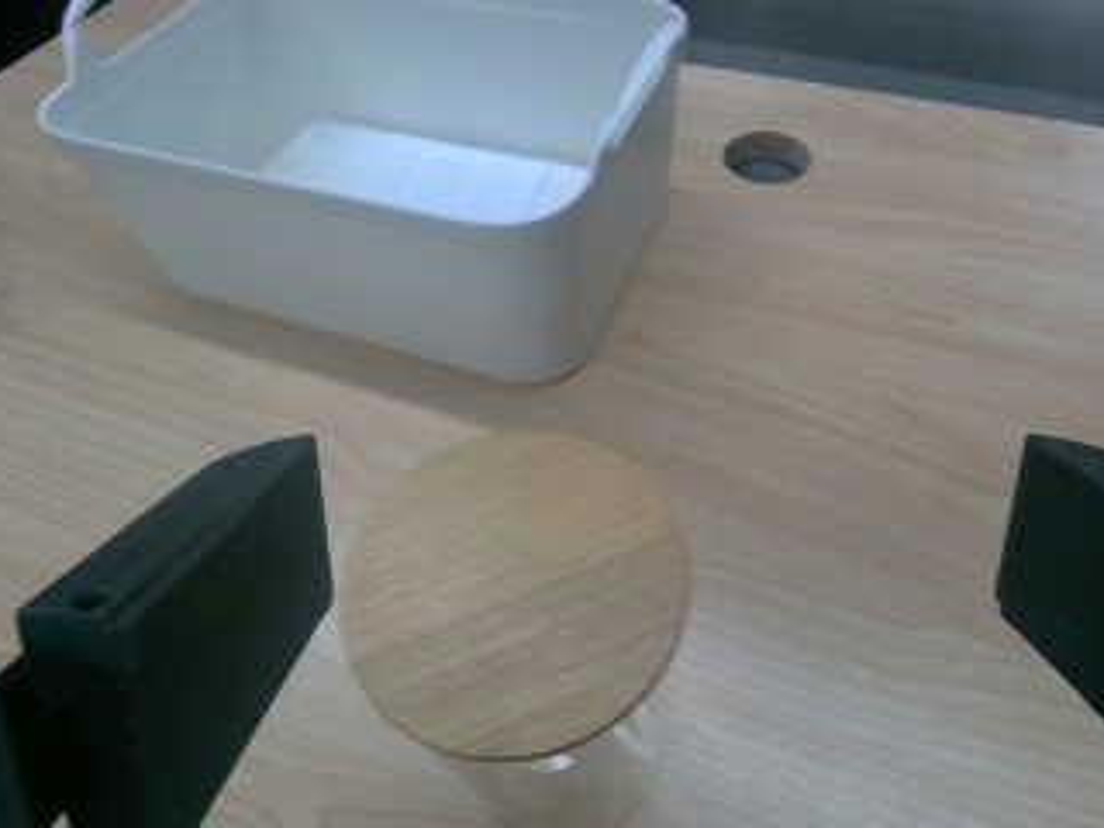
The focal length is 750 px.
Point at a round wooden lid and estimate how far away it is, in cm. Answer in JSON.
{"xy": [512, 588], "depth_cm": 14.3}
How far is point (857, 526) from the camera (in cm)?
28.6
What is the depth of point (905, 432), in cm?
31.0
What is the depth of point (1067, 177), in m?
0.401
